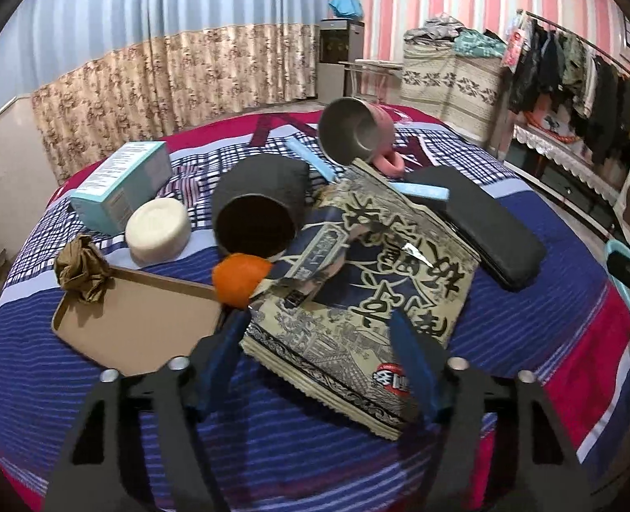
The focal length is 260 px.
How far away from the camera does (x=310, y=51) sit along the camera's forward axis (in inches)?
83.83

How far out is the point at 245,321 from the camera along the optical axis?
0.339 ft

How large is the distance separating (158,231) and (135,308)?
6.4cm

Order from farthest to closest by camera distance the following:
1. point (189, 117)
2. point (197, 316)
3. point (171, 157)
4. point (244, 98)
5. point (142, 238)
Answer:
point (244, 98) > point (189, 117) > point (171, 157) > point (142, 238) > point (197, 316)

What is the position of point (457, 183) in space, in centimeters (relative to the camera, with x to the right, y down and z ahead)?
(14.6, -7.3, 22.6)

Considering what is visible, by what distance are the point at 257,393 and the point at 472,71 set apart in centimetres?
205.5

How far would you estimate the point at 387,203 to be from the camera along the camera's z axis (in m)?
0.14

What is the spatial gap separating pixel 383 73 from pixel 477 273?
2538 mm

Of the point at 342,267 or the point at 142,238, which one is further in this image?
the point at 142,238

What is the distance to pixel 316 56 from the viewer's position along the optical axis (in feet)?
7.12

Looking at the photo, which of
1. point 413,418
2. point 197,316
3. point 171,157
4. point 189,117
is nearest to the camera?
point 413,418

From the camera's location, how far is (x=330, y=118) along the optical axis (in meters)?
0.25

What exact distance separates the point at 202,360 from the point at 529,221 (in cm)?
31.7

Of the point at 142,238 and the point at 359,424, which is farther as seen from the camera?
the point at 142,238

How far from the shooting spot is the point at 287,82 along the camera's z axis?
2.25 m

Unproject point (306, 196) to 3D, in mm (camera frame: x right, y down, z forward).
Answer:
(-6, -41, 177)

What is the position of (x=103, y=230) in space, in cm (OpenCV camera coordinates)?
(-20.7, -2.3, 18.7)

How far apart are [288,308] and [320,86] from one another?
2924 mm

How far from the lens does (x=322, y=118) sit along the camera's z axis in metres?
0.26

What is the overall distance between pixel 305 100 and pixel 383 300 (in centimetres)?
302.4

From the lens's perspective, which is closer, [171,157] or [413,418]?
[413,418]

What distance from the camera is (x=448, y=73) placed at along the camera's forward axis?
131.4cm

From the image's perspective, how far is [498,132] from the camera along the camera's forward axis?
4.987 feet
